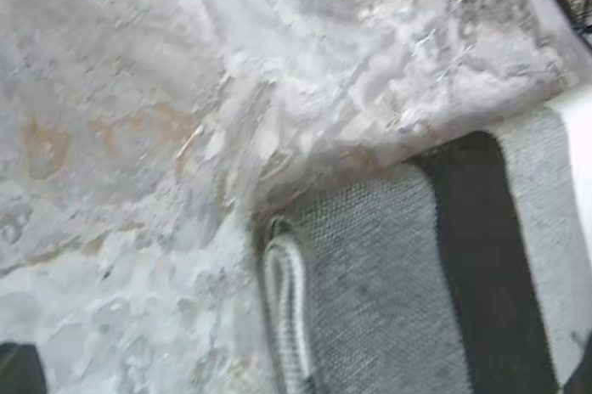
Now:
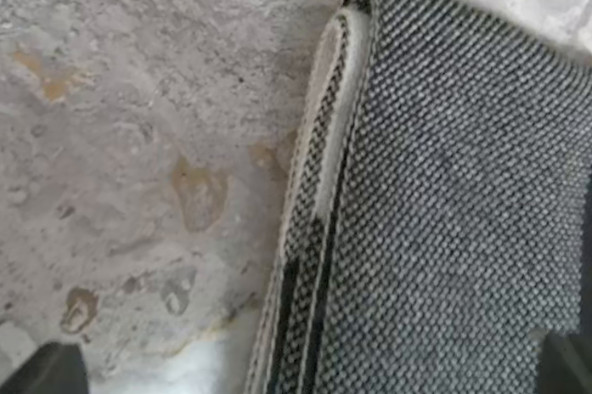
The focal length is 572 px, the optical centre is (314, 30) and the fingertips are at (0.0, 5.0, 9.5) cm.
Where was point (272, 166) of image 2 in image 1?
[105, 140]
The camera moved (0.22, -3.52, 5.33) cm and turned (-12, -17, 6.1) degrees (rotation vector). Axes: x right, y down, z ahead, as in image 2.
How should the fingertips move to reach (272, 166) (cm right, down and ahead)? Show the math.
Match in image 1: (105, 140)
Lens distortion: small
Without the rotation = (105, 140) rotated by (12, 17, -6.1) degrees = (291, 27)
Parallax in y = 27 - 166 = -139 px
Pixels from centre = 27 - 30 = -3 px
Depth = (focal length * move down - pixels from centre * move ahead) / parallax = (572 * (-3.52) - (-3) * 5.33) / (-139) = (-2013.44 - (-15.99)) / (-139) = -1997.45 / (-139) = 14.4 cm
Right of the camera ≈ -1.0 cm
Down from the camera ≈ 3.2 cm
From the fingertips = (right, down, depth) - fingertips = (-1.0, 3.2, 14.4) - (0.0, 5.0, 9.5) = (-1.0, -1.8, 4.9) cm
Would the fingertips close on that exact spot? no
